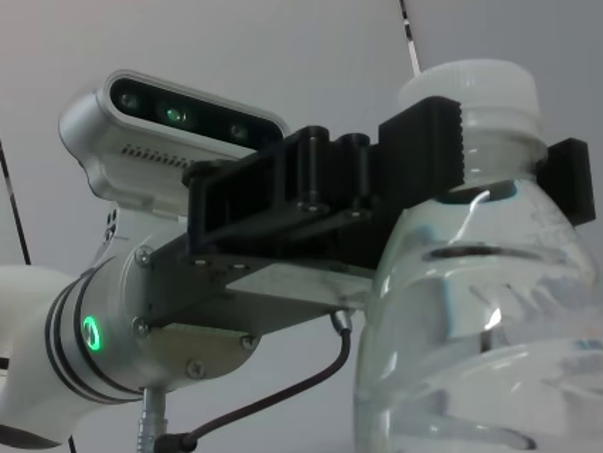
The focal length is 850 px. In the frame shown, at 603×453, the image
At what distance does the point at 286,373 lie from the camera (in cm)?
84.1

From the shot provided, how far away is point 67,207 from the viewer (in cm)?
78.3

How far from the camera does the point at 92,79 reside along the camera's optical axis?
0.792 meters

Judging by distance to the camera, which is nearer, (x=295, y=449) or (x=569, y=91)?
(x=569, y=91)

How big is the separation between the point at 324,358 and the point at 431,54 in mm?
324

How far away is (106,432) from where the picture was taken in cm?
78.9

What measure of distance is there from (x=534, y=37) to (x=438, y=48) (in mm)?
155

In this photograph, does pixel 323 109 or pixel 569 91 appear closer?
pixel 569 91

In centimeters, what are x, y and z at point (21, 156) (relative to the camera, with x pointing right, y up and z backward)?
(-25.1, 6.3, -77.2)

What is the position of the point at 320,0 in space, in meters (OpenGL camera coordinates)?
(0.019, 0.225, -0.863)

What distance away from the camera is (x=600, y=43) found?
0.643 m

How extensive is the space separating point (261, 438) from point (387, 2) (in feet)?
1.498

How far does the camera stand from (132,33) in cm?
80.5

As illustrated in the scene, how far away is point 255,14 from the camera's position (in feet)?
2.762

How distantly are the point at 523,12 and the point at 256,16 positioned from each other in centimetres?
25.9

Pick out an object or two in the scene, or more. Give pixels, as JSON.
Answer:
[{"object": "bottle", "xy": [497, 402]}]

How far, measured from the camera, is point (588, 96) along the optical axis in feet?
2.196
